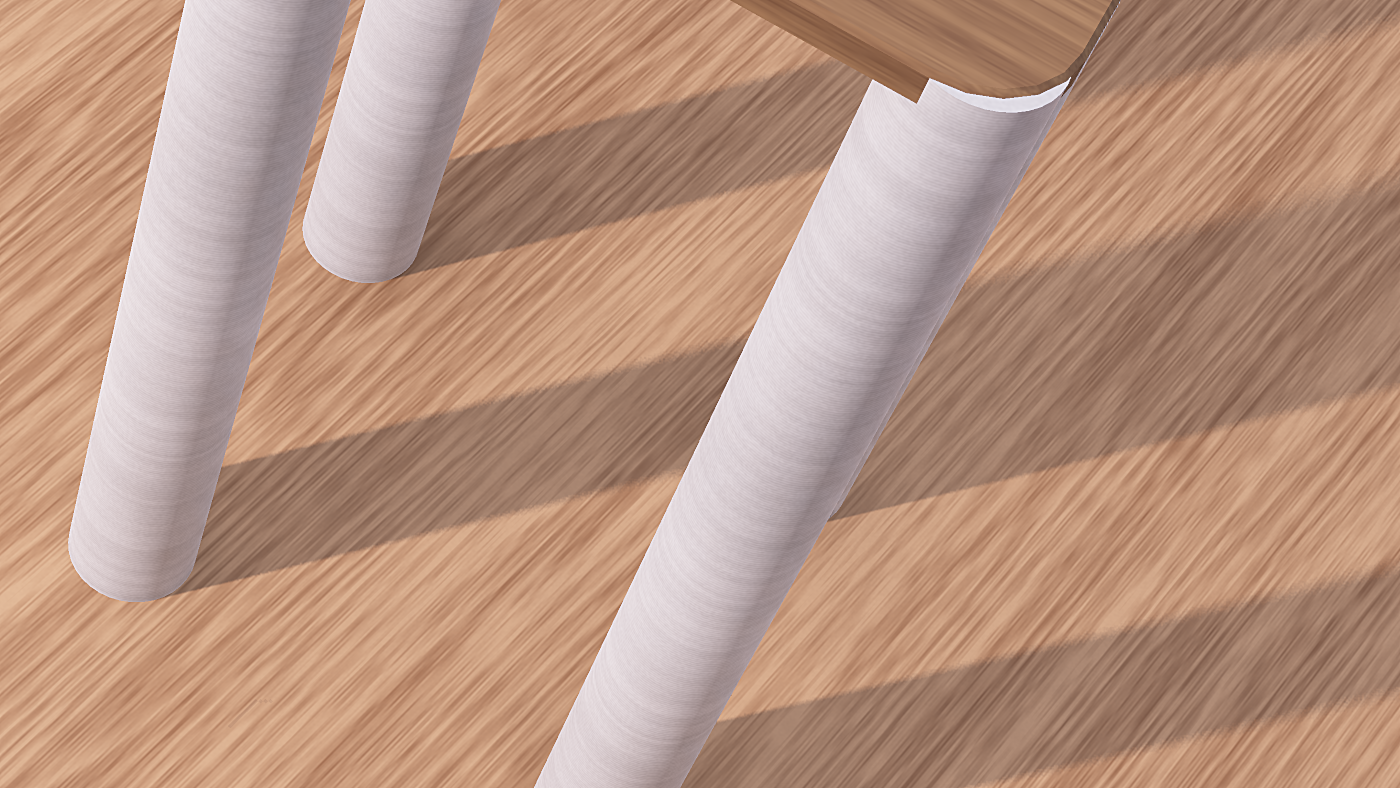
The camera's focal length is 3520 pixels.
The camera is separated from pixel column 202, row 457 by 66.5cm.
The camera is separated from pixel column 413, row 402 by 74.9cm.
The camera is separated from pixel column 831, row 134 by 82.0cm.
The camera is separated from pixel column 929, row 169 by 51.3cm.
